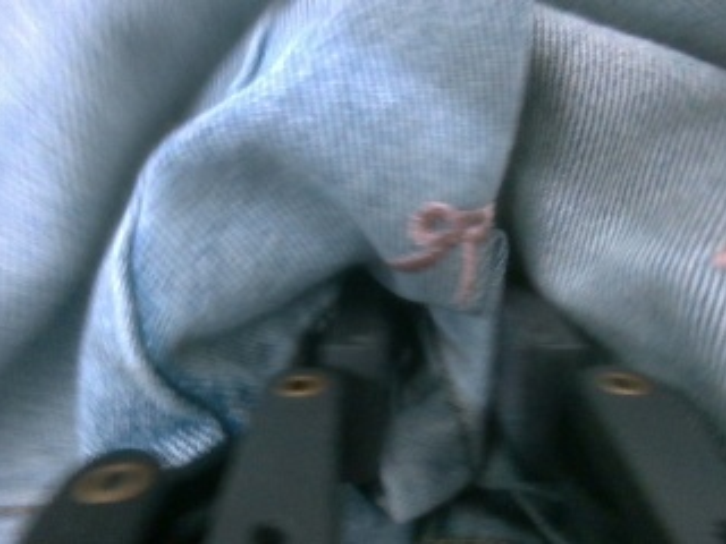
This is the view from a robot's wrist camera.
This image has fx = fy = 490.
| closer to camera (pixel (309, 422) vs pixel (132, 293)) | pixel (309, 422) |
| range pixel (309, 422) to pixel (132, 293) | 40 millimeters |
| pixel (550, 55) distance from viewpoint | 76 millimeters |
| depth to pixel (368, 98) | 73 millimeters |
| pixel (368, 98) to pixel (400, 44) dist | 10 millimeters |
